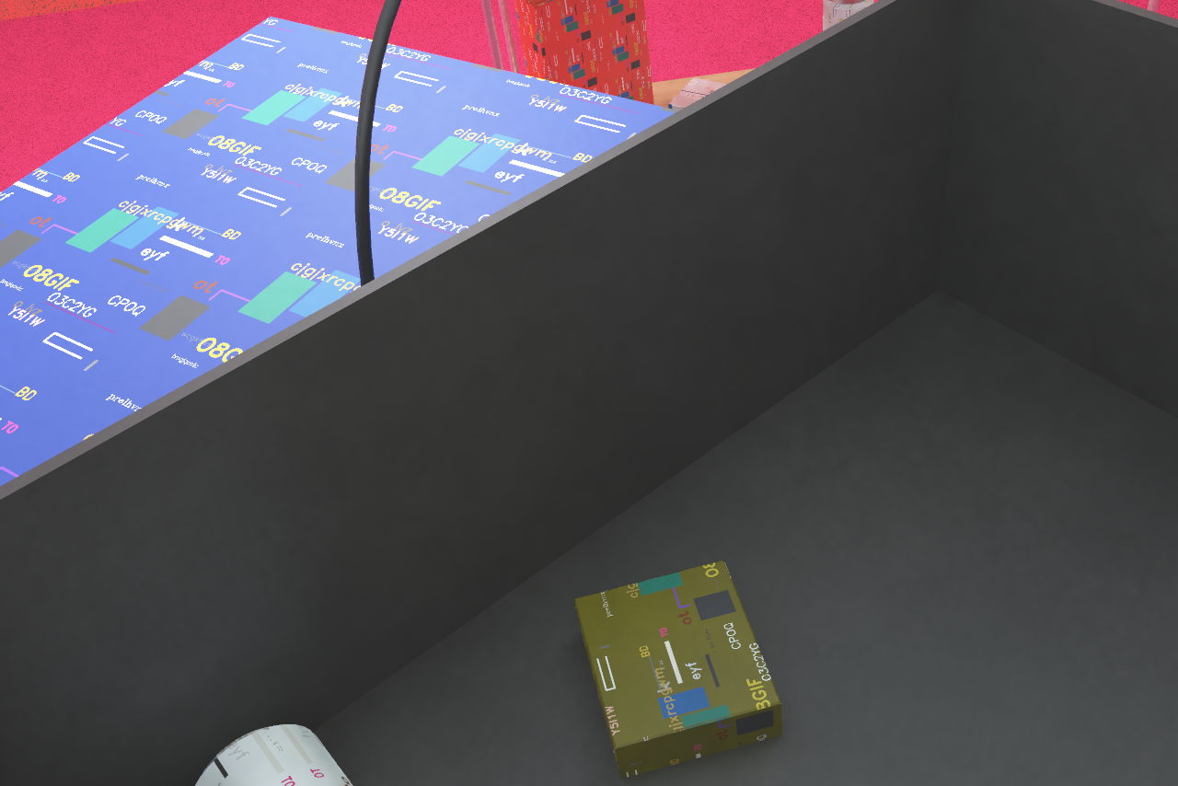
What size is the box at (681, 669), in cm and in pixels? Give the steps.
Real size ~ 8.8 cm
Edge pixels: (656, 578), (705, 755)
Apparent size = sqrt((705 - 656)**2 + (755 - 578)**2) = 184 px
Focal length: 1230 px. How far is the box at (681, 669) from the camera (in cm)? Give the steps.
Distance from the camera = focal length * real size / apparent size = 1230 * 8.8 / 184 = 58.8 cm
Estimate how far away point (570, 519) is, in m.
0.647
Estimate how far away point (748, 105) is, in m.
0.575
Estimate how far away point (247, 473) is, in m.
0.492
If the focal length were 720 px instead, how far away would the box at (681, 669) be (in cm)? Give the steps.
Distance from the camera = focal length * real size / apparent size = 720 * 8.8 / 184 = 34.4 cm
